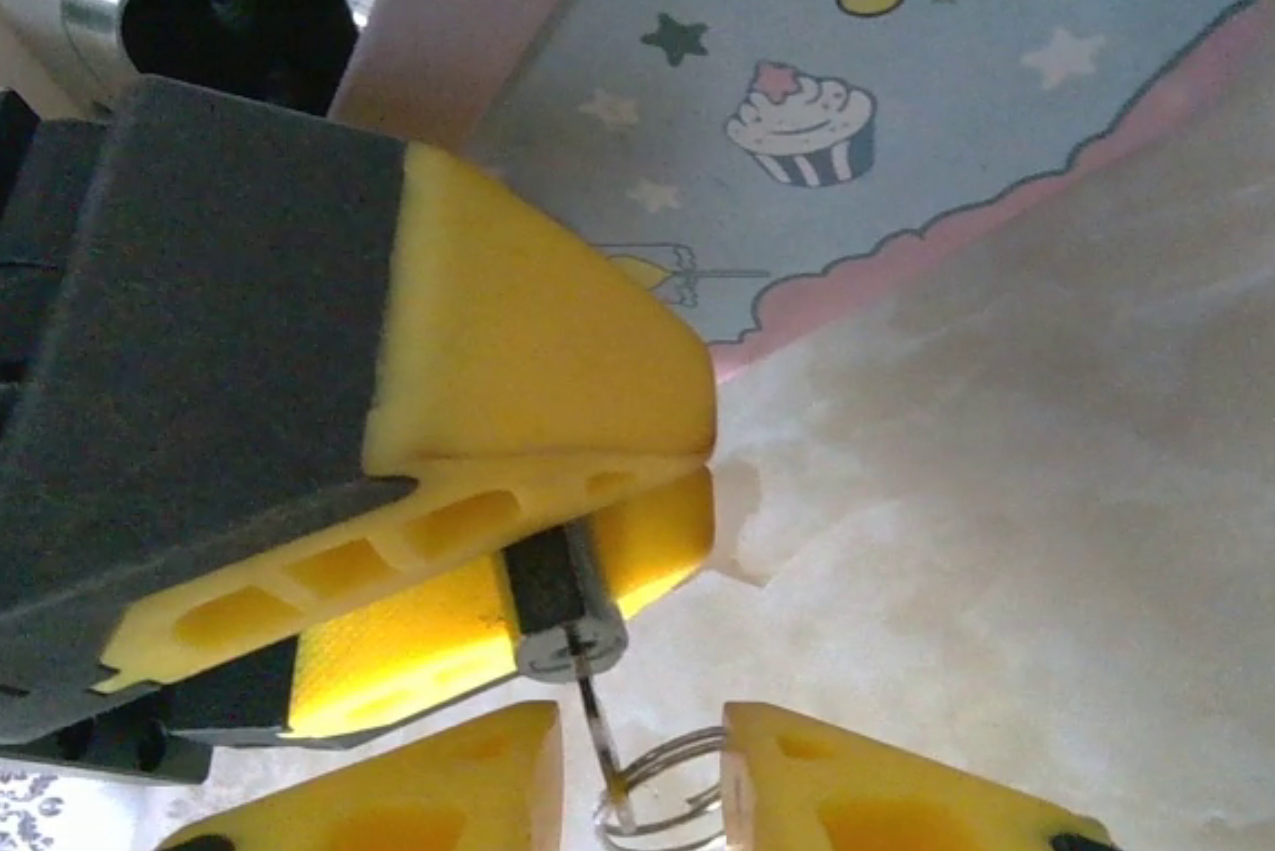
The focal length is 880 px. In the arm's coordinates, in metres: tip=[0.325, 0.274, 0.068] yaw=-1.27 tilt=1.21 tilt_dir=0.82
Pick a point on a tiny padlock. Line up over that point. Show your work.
Tiny padlock: pixel (560, 607)
Spot straight below the gripper: (643, 746)
Gap right in the image ≈ 0.002 m
Gap up in the image ≈ 0.013 m
Image right, in the arm's axes = (cos(yaw), sin(yaw)) = (cos(-1.27), sin(-1.27)) = (0.296, -0.955)
Image up, in the arm's axes = (-sin(yaw), cos(yaw)) = (0.955, 0.296)
Move = gap right × image right + gap up × image up = 0.002 × (0.296, -0.955) + 0.013 × (0.955, 0.296) = (0.013, 0.002) m
Target = tip + move = (0.325, 0.274) + (0.013, 0.002) = (0.338, 0.276) m
Length of the move = √(0.013² + 0.002²) = 0.013 m
Already lined up (within 0.02 m)? 0.013 < 0.02, so yes
